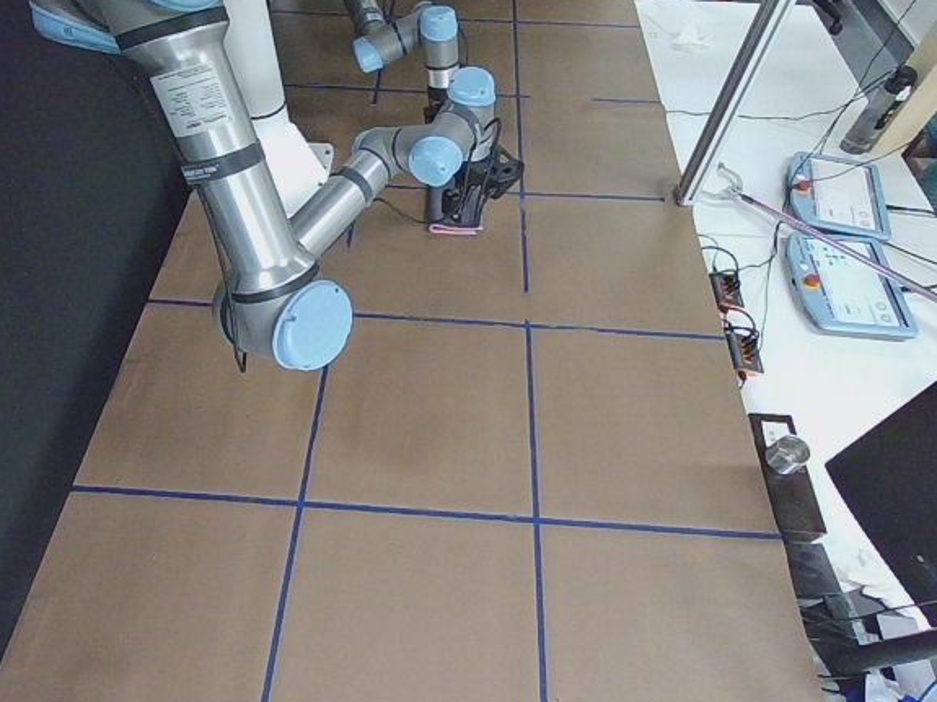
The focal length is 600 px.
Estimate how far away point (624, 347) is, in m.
1.206
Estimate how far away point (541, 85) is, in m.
1.718
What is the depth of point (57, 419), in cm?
115.0
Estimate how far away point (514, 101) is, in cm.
168.3
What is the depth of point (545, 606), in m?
0.930
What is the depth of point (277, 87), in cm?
124.8
